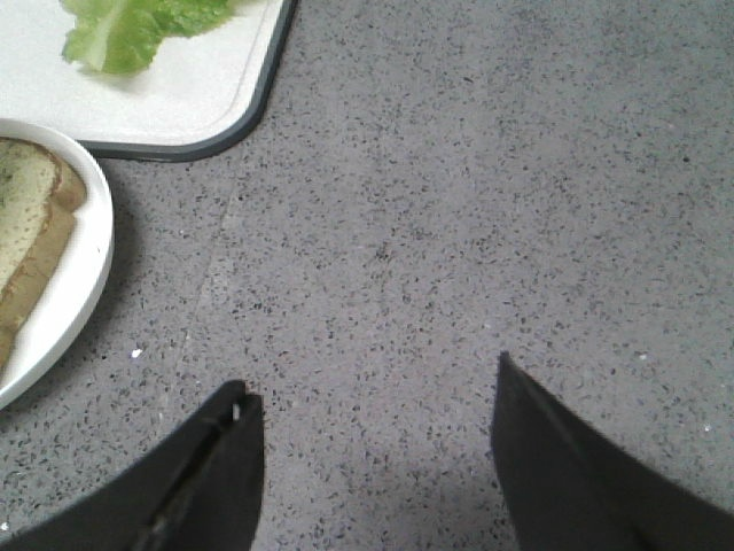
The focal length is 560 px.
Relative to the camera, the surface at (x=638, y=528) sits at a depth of 0.063m.
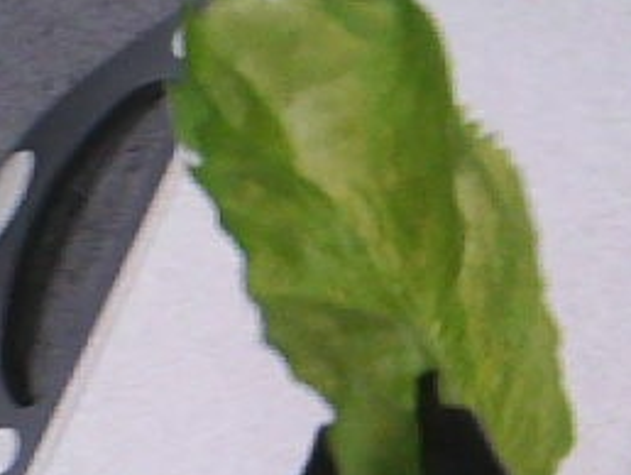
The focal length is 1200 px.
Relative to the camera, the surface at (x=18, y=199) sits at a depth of 0.407m.
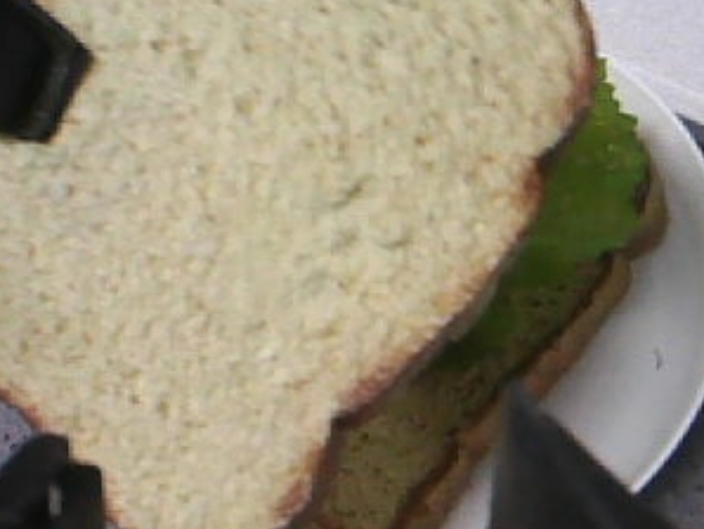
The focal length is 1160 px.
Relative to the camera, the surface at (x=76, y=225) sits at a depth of 0.218m.
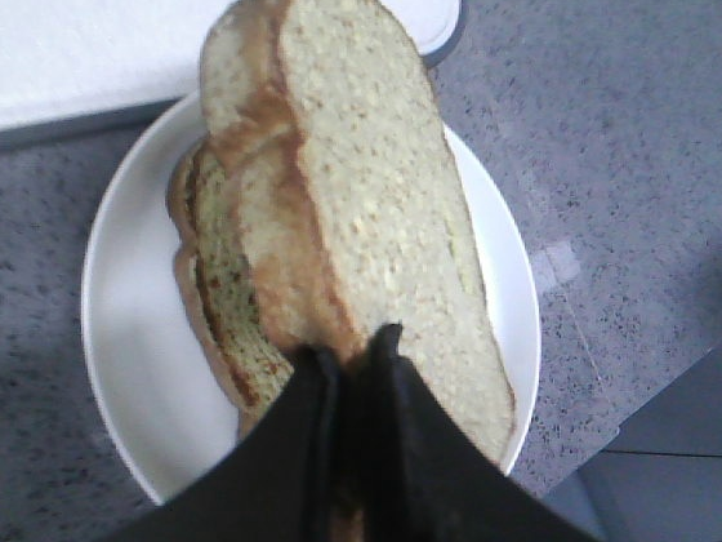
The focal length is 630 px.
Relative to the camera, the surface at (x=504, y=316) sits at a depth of 0.275m.
